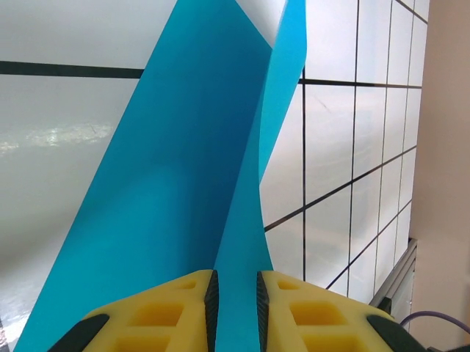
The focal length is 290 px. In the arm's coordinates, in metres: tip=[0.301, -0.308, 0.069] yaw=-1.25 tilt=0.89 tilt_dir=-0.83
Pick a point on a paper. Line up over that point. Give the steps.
Paper: pixel (183, 161)
Going straight down, the gripper lands at: (141, 240)
Gap right in the picture ~ 0.025 m
Gap up in the picture ~ 0.034 m
Picture right, in the arm's axes = (cos(yaw), sin(yaw)) = (cos(-1.25), sin(-1.25)) = (0.315, -0.949)
Picture up, in the arm's axes = (-sin(yaw), cos(yaw)) = (0.949, 0.315)
Move = gap right * picture right + gap up * picture up = 0.025 * (0.315, -0.949) + 0.034 * (0.949, 0.315) = (0.040, -0.013) m
Goal = tip + move = (0.301, -0.308) + (0.040, -0.013) = (0.341, -0.321) m
Distance to move = sqrt(0.040**2 + (-0.013)**2) = 0.042 m
Lined up to begin with (within 0.02 m)? 0.042 >= 0.02, so no
